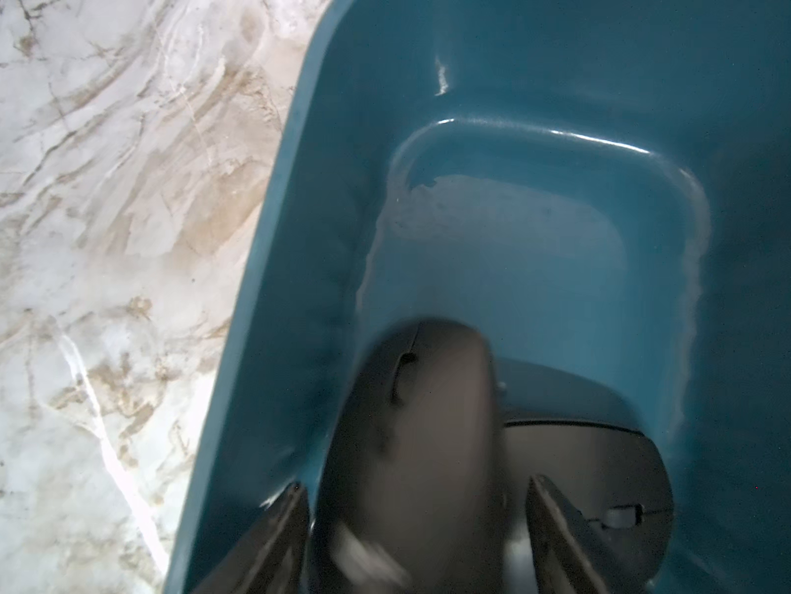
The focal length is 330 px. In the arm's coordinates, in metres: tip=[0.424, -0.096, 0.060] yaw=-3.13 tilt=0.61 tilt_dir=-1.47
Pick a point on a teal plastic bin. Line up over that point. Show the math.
Teal plastic bin: at (765, 256)
Where the gripper would land: (418, 453)
Error right in the image ~ 0.117 m
Error up in the image ~ 0.068 m
Image right, in the arm's axes = (cos(yaw), sin(yaw)) = (cos(-3.13), sin(-3.13)) = (-1.000, -0.012)
Image up, in the arm's axes = (-sin(yaw), cos(yaw)) = (0.012, -1.000)
Move = error right * image right + error up * image up = 0.117 * (-1.000, -0.012) + 0.068 * (0.012, -1.000) = (-0.116, -0.069) m
New position = tip + move = (0.424, -0.096) + (-0.116, -0.069) = (0.308, -0.165) m
Distance to move = sqrt((-0.116)**2 + (-0.069)**2) = 0.135 m
Already lined up (within 0.02 m)? 0.135 >= 0.02, so no
